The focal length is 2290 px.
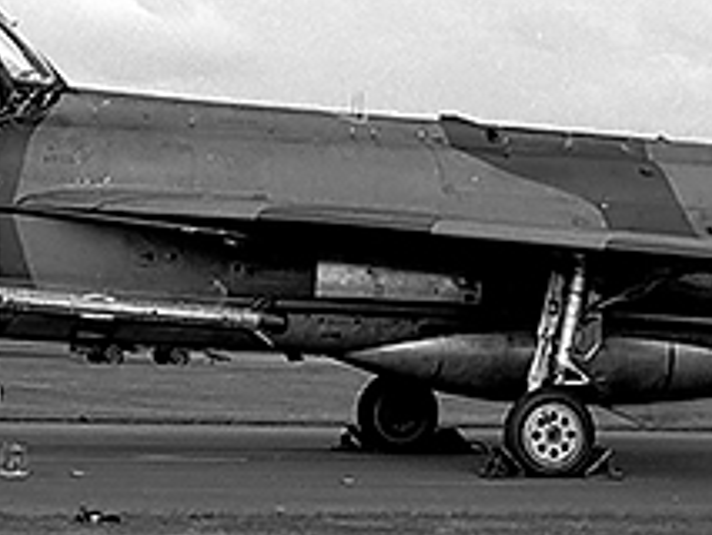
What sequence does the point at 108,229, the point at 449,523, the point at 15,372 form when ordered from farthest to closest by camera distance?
the point at 15,372, the point at 108,229, the point at 449,523

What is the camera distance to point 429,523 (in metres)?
14.8

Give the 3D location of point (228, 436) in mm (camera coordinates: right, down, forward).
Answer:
(-1367, 1817, 24546)

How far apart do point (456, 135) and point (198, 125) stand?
2.58m

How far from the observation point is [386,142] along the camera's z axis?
71.1 ft

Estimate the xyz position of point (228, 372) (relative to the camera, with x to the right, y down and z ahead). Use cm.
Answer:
(-233, 193, 4185)

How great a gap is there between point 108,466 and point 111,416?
873cm

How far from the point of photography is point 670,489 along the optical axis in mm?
18788

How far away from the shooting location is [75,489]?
660 inches

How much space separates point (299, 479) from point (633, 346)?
14.1ft

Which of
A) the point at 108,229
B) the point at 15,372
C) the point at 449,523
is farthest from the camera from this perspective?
the point at 15,372

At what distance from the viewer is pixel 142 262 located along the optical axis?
20404mm

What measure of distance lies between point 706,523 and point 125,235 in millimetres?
6862

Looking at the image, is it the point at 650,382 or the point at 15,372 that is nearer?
the point at 650,382

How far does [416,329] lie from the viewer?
69.1 ft

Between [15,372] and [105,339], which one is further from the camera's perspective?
[15,372]

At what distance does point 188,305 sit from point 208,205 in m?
0.99

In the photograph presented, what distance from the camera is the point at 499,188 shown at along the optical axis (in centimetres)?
2170

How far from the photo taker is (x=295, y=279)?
2072 centimetres

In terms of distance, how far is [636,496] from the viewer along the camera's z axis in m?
18.0

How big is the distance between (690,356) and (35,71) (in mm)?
6631

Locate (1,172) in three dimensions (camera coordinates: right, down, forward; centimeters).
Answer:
(-315, -85, 2020)
